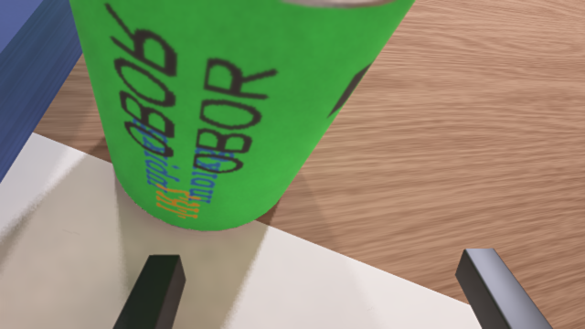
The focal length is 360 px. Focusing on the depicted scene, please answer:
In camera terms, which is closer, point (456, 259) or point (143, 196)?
point (143, 196)

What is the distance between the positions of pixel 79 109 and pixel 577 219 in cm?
26.3

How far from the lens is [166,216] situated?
4.84 inches

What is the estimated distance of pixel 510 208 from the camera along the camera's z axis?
0.19 metres

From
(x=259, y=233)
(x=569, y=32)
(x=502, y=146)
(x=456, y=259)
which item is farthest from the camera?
(x=569, y=32)

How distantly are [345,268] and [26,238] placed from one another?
11.5cm

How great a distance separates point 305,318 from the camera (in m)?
0.13

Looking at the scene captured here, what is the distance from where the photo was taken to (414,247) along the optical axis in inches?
6.40

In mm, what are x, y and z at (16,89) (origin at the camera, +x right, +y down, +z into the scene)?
(-92, -25, 118)

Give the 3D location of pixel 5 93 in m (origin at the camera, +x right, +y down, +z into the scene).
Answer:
(-0.091, -0.023, 0.113)

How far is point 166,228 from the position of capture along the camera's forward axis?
13.3cm

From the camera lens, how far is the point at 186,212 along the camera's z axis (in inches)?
4.58

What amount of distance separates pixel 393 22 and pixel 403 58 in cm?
17.5

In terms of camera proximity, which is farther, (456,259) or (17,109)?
(456,259)

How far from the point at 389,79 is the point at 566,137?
0.13 meters

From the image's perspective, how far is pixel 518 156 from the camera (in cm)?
21.6

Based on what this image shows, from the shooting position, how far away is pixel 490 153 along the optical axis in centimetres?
20.9
